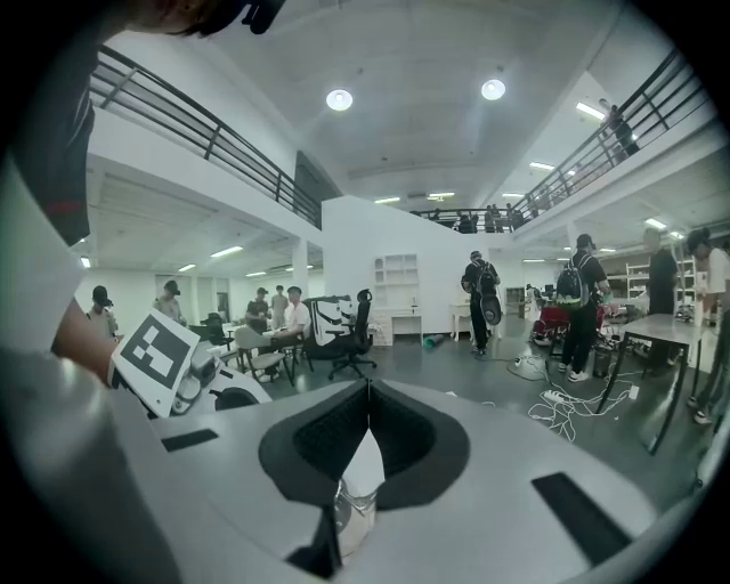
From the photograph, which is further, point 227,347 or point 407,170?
point 407,170

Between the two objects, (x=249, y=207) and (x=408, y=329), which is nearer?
(x=249, y=207)

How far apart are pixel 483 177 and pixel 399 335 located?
29.452 feet

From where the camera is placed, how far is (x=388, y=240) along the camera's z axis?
184.72 inches

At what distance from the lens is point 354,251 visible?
4904 millimetres

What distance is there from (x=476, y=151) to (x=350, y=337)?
8.880 meters

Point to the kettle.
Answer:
(356,507)

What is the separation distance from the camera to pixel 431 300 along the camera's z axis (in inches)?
178.13

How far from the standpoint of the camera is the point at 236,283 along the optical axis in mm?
7864

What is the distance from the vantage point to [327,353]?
356.1cm

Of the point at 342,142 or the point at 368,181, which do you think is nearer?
the point at 342,142

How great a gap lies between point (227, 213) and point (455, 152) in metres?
8.517

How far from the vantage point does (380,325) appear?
4009mm

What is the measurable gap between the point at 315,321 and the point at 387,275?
2.237 meters

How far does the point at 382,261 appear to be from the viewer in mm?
4670

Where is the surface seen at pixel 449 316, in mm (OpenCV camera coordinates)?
(2339, 658, 4503)

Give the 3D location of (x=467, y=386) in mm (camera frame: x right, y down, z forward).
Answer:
(1462, 1350, 2109)

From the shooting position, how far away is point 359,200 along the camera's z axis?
4.828 m
